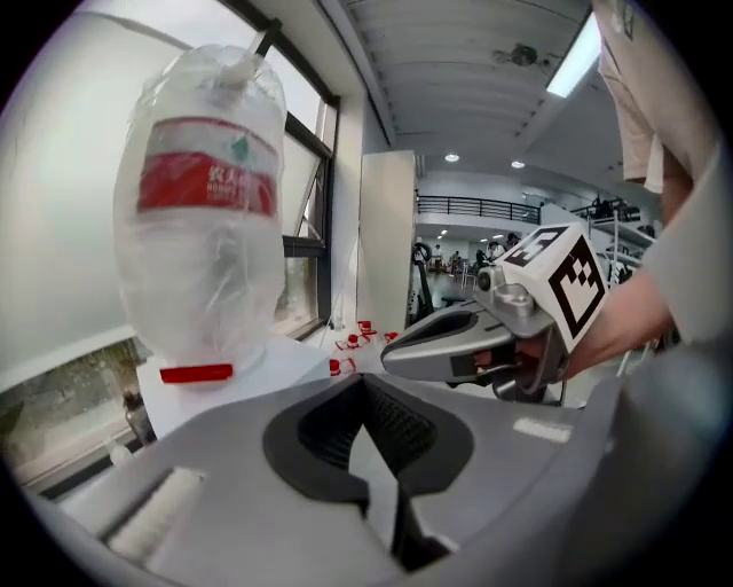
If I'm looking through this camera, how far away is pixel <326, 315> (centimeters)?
Roughly 153.5 centimeters from the viewpoint.
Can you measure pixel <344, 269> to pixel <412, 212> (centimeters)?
Estimated: 68.9 centimeters.
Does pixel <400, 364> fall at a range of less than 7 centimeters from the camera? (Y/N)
N.
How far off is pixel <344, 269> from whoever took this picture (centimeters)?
Depth: 140.0 centimeters.
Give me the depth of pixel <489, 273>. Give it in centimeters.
The camera is 13.7 centimeters from pixel <489, 273>.
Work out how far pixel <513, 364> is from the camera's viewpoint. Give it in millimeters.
Close to 107 millimeters.
